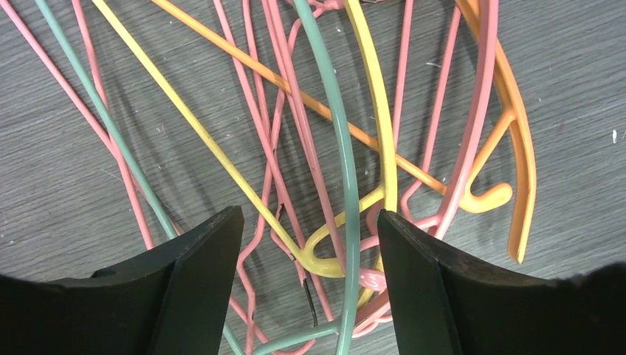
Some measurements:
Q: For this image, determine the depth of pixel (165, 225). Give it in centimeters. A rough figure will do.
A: 19cm
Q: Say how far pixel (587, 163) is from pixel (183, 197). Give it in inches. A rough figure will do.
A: 10in
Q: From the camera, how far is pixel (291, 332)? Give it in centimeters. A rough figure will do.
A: 21cm
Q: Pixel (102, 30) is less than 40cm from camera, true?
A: Yes
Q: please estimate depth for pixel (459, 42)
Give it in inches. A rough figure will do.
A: 8in
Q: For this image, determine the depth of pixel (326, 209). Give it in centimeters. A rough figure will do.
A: 18cm
